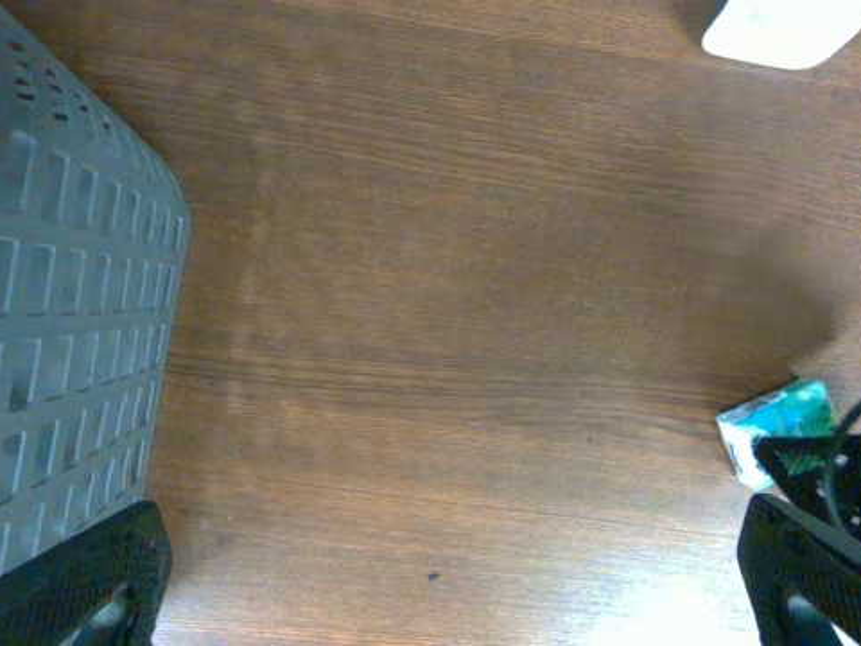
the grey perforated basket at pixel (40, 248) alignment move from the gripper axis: 15.9 centimetres to the left / 0.2 centimetres up.
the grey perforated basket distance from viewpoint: 21.9 centimetres.
